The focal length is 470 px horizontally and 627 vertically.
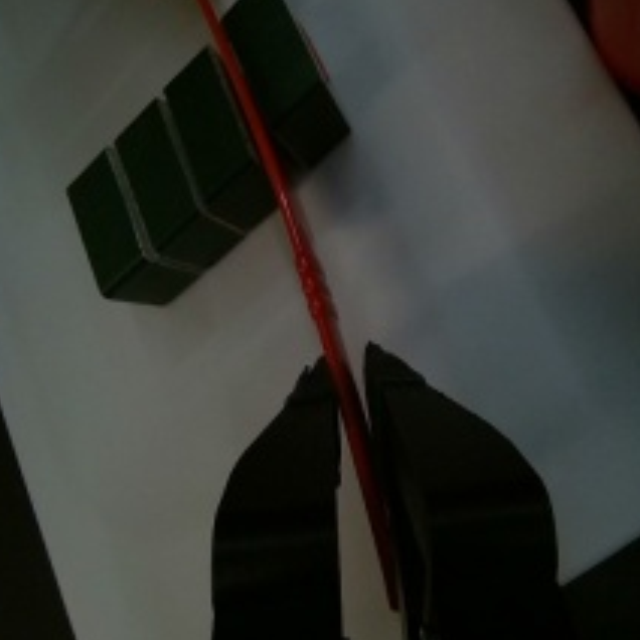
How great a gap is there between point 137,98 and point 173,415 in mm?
107

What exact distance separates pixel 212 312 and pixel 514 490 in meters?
0.149

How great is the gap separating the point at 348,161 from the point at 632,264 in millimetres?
103

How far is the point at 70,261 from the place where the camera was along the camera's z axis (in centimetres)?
22.4

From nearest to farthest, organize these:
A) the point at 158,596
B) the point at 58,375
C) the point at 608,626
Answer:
the point at 608,626 → the point at 158,596 → the point at 58,375

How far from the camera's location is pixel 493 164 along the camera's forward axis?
0.166 m

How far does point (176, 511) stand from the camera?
0.658 feet

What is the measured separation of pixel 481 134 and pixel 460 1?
3.9 cm

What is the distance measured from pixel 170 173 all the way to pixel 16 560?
0.168 metres

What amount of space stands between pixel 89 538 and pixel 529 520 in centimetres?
20.3

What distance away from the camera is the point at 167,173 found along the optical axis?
0.544ft

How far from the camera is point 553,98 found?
6.32 inches

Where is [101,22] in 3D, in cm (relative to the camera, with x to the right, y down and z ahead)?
(-10.2, -10.4, 22.4)

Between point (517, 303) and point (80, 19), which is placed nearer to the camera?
point (517, 303)

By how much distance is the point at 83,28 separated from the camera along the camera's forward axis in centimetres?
22.7

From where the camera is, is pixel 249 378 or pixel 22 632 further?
pixel 22 632

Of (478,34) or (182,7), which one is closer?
(478,34)

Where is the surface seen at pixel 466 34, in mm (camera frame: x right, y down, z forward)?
(54, -79, 171)

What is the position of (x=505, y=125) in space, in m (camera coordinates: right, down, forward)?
(0.067, -0.052, 0.165)

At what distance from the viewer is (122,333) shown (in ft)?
0.699

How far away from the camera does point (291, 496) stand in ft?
0.256

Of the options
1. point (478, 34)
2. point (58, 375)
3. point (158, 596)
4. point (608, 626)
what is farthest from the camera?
point (58, 375)

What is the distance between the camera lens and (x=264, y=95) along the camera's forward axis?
0.154m
